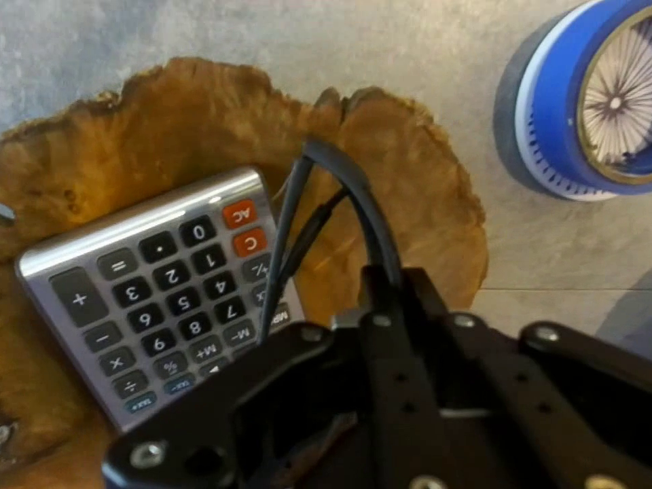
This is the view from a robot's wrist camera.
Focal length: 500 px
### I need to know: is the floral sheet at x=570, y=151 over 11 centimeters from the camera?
not found

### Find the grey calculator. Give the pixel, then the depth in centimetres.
x=165, y=284, 22.4 centimeters

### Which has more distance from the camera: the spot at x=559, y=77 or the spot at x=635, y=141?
spot at x=635, y=141

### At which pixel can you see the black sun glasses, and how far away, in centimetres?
not in frame

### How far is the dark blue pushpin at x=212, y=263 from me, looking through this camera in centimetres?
no dark blue pushpin visible

